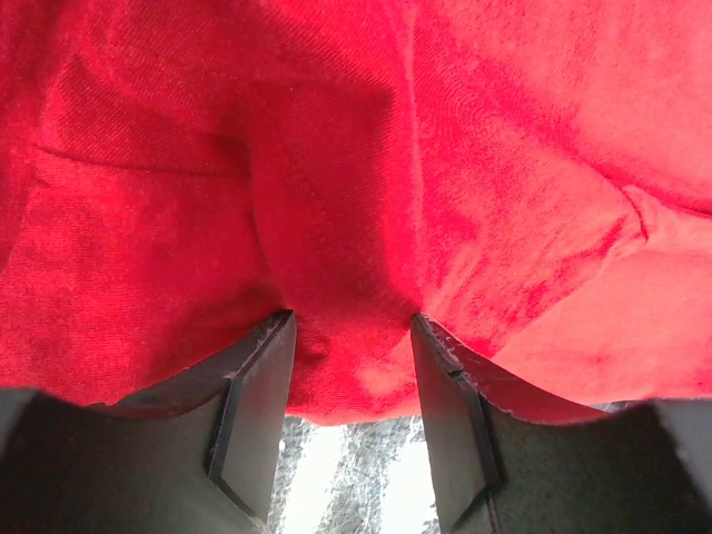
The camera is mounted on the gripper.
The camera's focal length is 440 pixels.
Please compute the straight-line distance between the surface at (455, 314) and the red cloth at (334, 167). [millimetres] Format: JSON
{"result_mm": 85}
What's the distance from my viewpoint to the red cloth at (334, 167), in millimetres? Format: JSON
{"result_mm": 118}
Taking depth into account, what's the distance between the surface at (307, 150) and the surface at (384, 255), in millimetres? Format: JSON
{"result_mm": 37}
